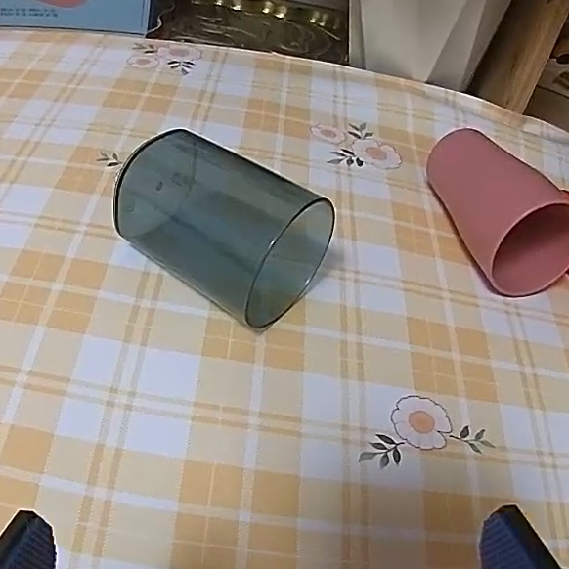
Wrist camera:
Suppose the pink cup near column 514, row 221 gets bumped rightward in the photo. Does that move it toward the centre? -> No
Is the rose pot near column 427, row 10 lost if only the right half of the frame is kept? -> No
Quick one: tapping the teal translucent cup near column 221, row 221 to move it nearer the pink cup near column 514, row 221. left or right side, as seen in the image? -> Left
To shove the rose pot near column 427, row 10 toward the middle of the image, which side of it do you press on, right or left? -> Right
